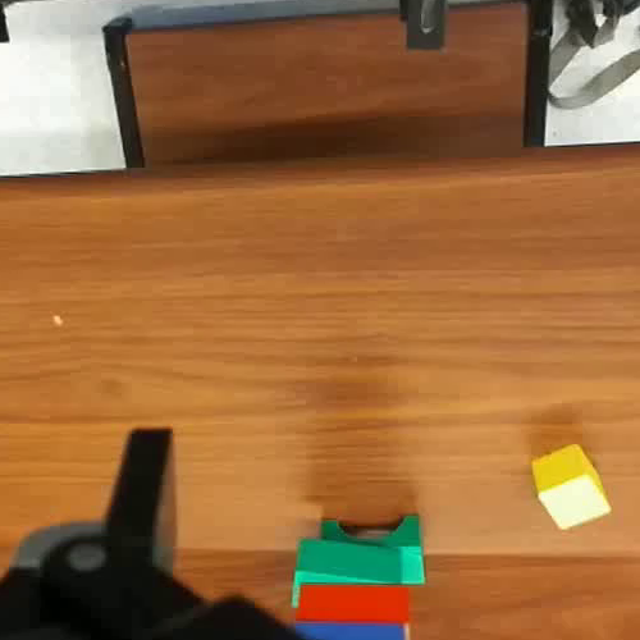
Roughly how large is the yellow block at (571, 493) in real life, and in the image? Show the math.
Physical size ≈ 4.2 cm
Opposite edges: (555, 451), (582, 523)
Size in pixels = √((582 − 555)² + (523 − 451)²) = 77 px
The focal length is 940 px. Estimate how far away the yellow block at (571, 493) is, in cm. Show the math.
Depth = focal length × physical size / size in pixels = 940 × 4.2 / 77 = 51.3 cm
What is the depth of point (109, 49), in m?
1.067
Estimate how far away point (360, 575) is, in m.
0.529
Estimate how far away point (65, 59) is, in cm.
118.8
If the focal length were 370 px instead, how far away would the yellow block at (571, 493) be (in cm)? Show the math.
Depth = focal length × physical size / size in pixels = 370 × 4.2 / 77 = 20.2 cm
